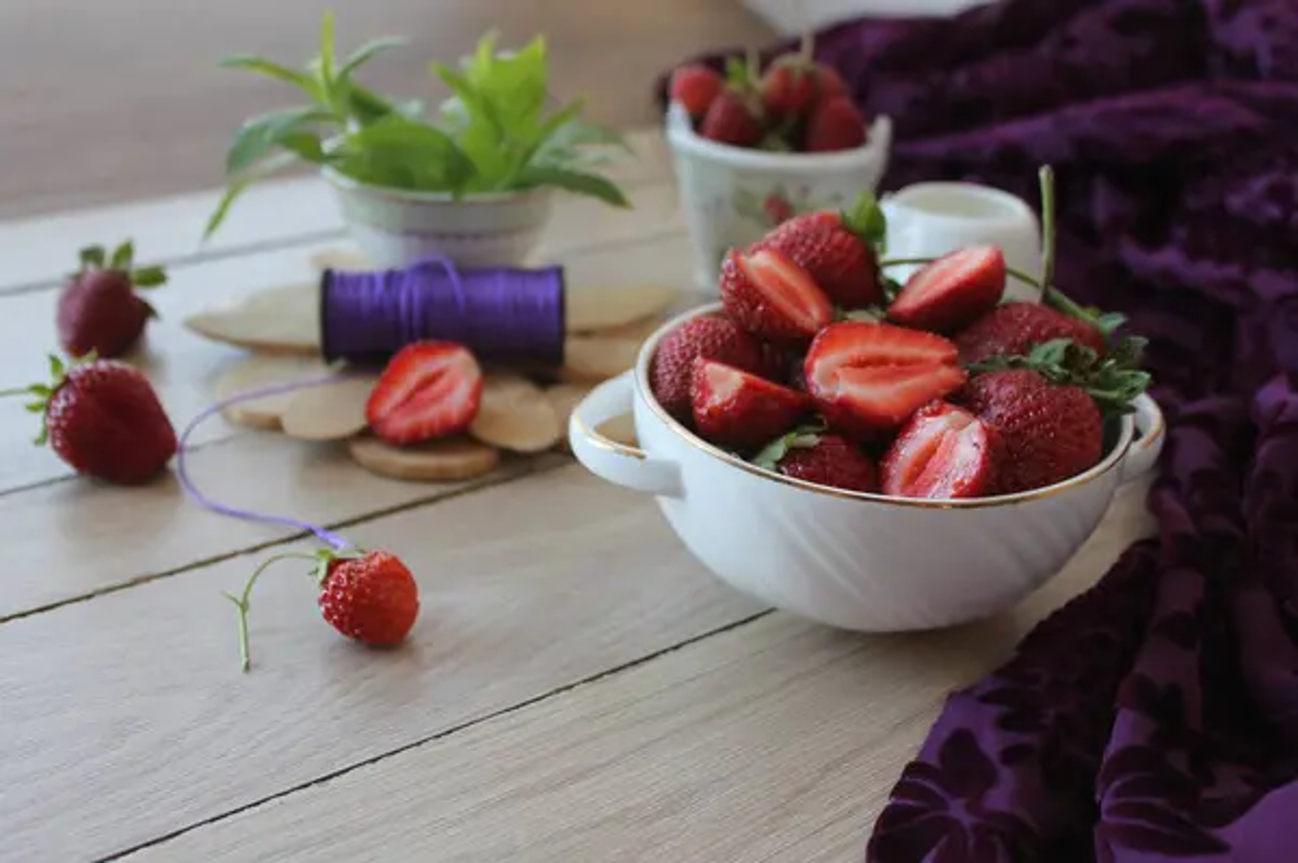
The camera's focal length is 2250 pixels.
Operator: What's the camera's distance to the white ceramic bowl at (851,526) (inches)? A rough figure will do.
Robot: 23
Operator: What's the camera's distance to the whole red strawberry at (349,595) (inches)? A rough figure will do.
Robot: 24
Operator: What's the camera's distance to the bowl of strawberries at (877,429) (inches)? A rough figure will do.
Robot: 24
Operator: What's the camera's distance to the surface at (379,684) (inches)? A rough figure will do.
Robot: 24
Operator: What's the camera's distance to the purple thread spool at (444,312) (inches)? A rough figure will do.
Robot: 30
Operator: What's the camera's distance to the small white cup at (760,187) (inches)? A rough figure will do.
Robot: 33
